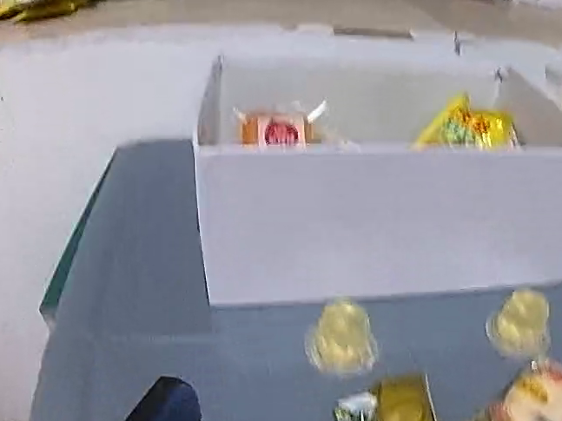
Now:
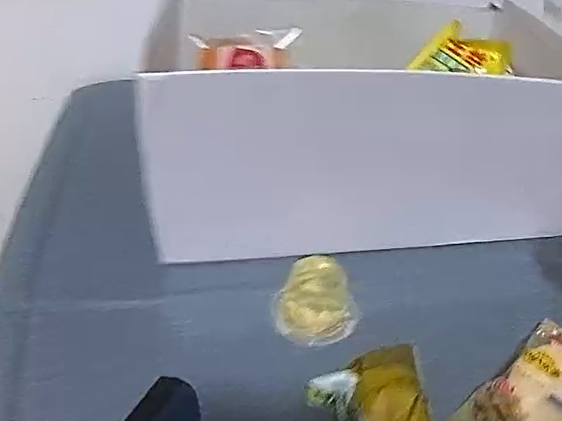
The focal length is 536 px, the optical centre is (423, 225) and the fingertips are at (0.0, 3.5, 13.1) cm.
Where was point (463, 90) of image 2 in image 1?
[467, 164]
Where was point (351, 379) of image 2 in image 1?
[371, 401]
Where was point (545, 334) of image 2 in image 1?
[538, 366]
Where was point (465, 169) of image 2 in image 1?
[469, 228]
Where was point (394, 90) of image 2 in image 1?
[408, 166]
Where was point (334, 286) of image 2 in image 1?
[358, 326]
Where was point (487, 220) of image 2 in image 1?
[489, 268]
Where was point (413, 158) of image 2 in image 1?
[425, 220]
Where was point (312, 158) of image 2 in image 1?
[339, 221]
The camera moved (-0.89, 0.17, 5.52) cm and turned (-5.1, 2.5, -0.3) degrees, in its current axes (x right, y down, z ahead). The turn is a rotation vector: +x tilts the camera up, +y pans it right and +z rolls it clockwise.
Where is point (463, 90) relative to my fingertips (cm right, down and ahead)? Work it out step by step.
Match in image 1: (467, 164)
Lens distortion: too large to triangulate
Depth by eye ≈ 27.3 cm
Right of the camera ≈ 2.1 cm
Down from the camera ≈ -7.1 cm
From the fingertips = (right, down, depth) - fingertips = (2.1, -7.1, 27.3) - (0.0, 3.5, 13.1) = (2.1, -10.6, 14.2) cm
Between the fingers? no
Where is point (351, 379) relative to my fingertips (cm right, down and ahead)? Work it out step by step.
Match in image 1: (371, 401)
Lens distortion: too large to triangulate
Depth by eye ≈ 22.6 cm
Right of the camera ≈ -3.2 cm
Down from the camera ≈ 6.7 cm
From the fingertips = (right, down, depth) - fingertips = (-3.2, 6.7, 22.6) - (0.0, 3.5, 13.1) = (-3.2, 3.2, 9.5) cm
Between the fingers? no
